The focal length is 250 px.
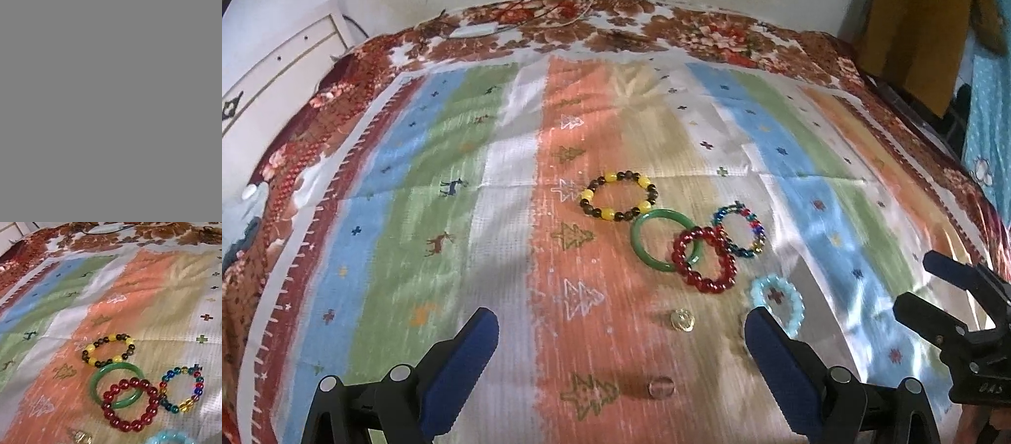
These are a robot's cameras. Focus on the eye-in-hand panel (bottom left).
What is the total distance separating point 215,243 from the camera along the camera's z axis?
26.50 inches

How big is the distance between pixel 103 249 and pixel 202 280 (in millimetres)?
441

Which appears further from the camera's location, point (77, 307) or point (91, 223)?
point (91, 223)

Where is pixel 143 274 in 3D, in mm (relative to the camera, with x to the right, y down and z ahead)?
(70, -138, 589)

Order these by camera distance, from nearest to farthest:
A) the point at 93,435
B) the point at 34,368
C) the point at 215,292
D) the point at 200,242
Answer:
the point at 93,435, the point at 34,368, the point at 215,292, the point at 200,242

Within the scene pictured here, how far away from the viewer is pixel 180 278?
0.533 metres

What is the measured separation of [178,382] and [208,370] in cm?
4.2

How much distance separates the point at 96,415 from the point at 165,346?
142mm

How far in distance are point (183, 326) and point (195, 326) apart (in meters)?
0.019

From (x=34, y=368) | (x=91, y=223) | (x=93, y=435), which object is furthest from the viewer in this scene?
(x=91, y=223)

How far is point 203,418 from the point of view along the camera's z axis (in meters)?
0.247

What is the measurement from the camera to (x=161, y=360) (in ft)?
1.119

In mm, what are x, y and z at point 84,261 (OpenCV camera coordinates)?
(-93, -228, 791)

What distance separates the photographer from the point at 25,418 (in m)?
0.325

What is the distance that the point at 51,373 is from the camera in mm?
386

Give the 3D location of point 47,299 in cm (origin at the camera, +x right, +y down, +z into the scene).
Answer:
(-16.3, -8.9, 63.2)

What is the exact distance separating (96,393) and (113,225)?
863 mm

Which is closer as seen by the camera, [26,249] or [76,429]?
[76,429]

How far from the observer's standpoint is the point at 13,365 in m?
0.440

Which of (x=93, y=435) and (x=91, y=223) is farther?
(x=91, y=223)

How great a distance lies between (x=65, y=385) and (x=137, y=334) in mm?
139

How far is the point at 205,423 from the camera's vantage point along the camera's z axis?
0.242m

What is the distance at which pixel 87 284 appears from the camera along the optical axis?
24.84 inches
